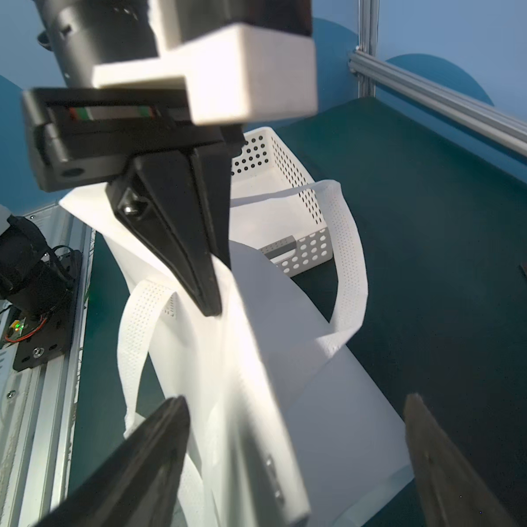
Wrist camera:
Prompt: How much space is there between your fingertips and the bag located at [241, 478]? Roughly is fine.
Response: 4 cm

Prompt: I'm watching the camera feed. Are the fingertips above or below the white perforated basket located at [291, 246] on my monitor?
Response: below

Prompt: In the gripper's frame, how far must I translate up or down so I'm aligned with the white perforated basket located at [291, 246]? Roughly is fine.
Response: down by 7 cm

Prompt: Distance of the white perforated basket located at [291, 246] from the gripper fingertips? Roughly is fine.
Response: 28 cm

